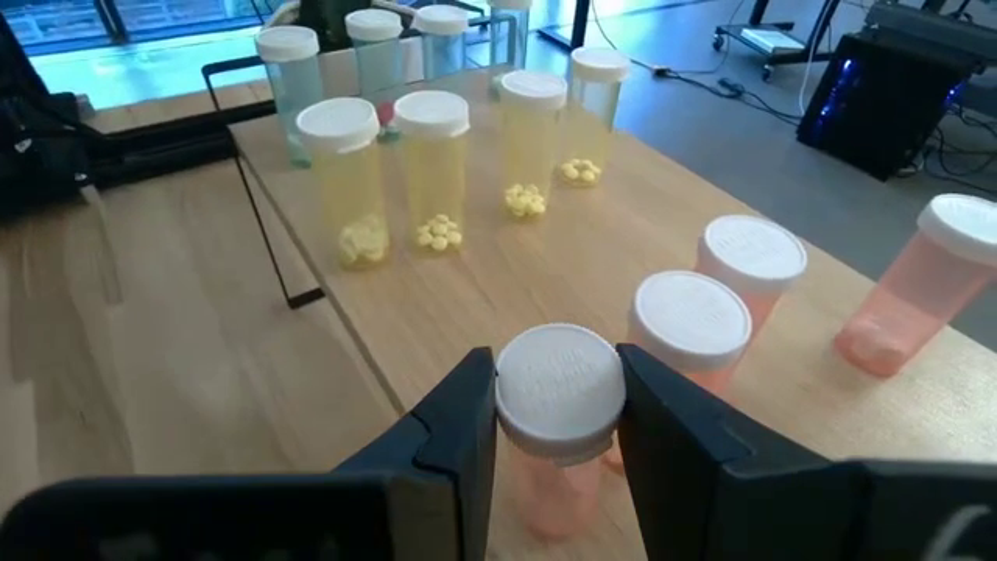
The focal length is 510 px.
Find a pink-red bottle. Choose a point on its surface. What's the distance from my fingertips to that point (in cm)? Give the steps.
Where the fingertips would meet: at (557, 366), depth ≈ 10.9 cm
Pink-red bottle: at (753, 256), depth ≈ 12.8 cm
Ahead = object depth − fingertip depth = 12.8 − 10.9 = 1.9 cm
Right of the fingertips ≈ 5.2 cm
Down from the fingertips ≈ -2.4 cm
Straight-line distance = √(ahead² + right² + down²) = √(1.9² + 5.2² + (-2.4)²) = 6.0 cm
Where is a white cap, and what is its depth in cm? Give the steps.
Position in the image: (558, 387)
Edge pixels: (560, 324), (560, 463)
Span in the image = 463 − 324 = 139 px
Real span ≈ 2.6 cm
Distance = focal length × real span ÷ span in the image = 510 × 2.6 ÷ 139 = 9.5 cm
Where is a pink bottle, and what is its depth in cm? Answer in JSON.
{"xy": [940, 273], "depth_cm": 15.1}
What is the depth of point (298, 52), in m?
0.220
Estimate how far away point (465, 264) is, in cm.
21.1
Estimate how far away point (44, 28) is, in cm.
264.3
